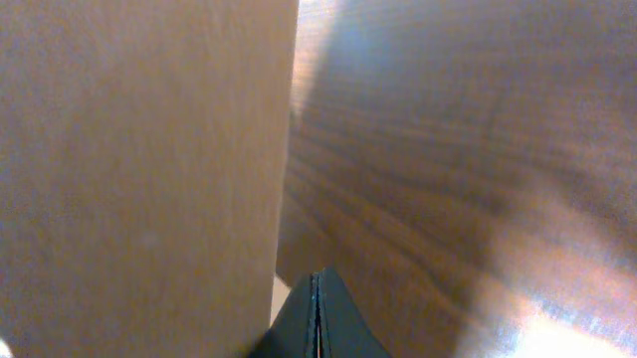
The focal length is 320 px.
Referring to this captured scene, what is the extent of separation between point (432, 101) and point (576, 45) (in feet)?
0.211

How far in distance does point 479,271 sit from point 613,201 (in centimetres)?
5.6

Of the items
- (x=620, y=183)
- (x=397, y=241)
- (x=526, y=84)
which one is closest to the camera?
(x=620, y=183)

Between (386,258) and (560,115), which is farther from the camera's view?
(386,258)

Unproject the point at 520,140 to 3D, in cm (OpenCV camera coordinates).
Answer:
(9.1, -1.6, 14.3)

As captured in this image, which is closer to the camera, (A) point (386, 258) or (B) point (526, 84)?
(B) point (526, 84)

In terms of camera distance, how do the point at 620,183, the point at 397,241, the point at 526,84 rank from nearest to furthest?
1. the point at 620,183
2. the point at 526,84
3. the point at 397,241

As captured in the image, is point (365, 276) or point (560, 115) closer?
point (560, 115)

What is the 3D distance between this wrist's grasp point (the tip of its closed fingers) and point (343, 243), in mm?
111

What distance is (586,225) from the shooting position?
0.121 meters

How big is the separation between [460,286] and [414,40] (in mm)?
141

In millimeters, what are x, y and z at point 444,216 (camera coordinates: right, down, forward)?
(64, 19, 161)

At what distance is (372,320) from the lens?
0.588 ft

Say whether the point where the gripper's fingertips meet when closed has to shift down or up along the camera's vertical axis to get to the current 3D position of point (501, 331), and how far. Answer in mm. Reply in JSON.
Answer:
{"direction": "down", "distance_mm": 30}

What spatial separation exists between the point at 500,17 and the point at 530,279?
4.92 inches

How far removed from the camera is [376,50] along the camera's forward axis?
0.214 metres

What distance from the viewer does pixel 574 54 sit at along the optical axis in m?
0.134

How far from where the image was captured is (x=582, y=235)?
0.399ft

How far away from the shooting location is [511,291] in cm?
13.5

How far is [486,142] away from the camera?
0.503 feet

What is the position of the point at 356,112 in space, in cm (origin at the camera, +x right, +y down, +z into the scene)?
(2.8, -4.3, 21.7)

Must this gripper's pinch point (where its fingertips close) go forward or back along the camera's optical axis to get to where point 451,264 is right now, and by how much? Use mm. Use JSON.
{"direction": "forward", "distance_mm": 60}

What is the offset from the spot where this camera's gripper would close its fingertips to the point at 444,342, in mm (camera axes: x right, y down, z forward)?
(60, 42, 55)

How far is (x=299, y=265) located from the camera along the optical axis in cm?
23.0

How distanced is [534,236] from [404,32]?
0.453 feet

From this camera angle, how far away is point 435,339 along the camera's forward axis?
0.153 meters

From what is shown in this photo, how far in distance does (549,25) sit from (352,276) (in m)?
0.161
